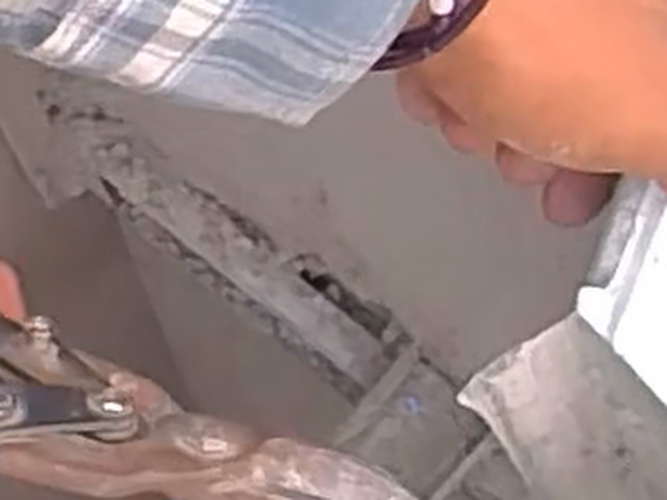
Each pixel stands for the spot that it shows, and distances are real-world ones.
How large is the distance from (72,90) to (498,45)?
76.5cm

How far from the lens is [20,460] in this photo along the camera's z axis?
0.971 feet

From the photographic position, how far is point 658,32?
0.973ft

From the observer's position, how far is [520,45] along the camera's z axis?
0.883 ft

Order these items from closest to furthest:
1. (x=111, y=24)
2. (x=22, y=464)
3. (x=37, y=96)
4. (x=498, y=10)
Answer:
1. (x=111, y=24)
2. (x=498, y=10)
3. (x=22, y=464)
4. (x=37, y=96)

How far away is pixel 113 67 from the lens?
0.250 metres

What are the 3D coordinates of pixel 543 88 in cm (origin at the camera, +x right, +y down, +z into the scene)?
(4.3, -3.3, 27.4)

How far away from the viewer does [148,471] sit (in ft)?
0.993

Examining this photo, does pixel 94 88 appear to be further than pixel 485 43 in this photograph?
Yes

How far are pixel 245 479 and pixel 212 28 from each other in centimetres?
12.4

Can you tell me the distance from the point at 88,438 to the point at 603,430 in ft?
0.632

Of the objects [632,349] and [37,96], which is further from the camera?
[37,96]

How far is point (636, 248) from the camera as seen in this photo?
0.358m

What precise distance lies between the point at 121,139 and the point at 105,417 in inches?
28.19

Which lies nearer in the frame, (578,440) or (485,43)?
(485,43)

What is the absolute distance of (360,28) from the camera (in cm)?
25.1

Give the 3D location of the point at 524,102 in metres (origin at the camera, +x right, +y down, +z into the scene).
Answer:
(0.039, -0.031, 0.277)

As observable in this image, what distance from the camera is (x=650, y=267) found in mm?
357

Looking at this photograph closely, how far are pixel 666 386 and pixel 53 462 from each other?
166mm

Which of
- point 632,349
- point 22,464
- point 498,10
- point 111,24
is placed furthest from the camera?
point 632,349

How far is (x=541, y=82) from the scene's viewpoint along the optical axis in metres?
0.273

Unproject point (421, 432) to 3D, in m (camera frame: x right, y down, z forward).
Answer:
(0.061, 0.127, 0.922)
